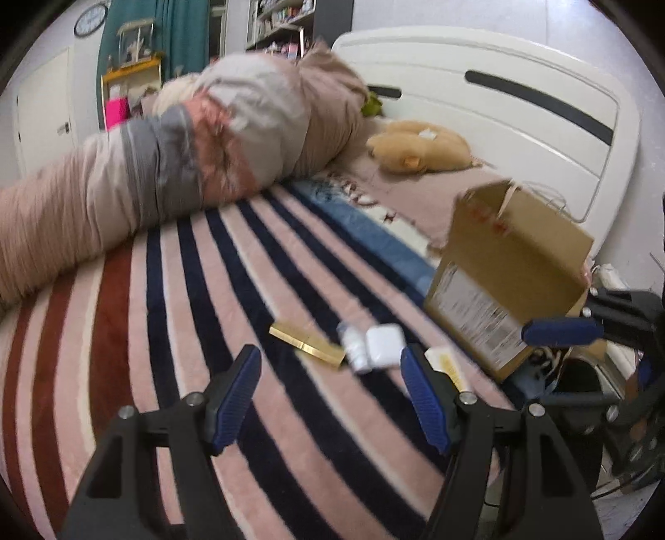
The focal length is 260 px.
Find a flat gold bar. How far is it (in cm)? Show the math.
Location: (307, 344)
Endpoints: (272, 324), (343, 359)
Span in the image = √((343 - 272)² + (359 - 324)²) = 79 px
Physical span ≈ 8.7 cm
Depth = focal length · physical span / span in the image = 260 · 8.7 / 79 = 28.6 cm
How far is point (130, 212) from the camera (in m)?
0.35
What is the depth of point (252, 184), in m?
0.52
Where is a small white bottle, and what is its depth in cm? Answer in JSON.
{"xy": [355, 347], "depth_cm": 26.3}
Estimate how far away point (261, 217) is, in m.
0.49
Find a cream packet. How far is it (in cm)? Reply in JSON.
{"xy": [447, 365], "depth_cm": 24.9}
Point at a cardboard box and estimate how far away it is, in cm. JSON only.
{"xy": [511, 266], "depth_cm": 18.6}
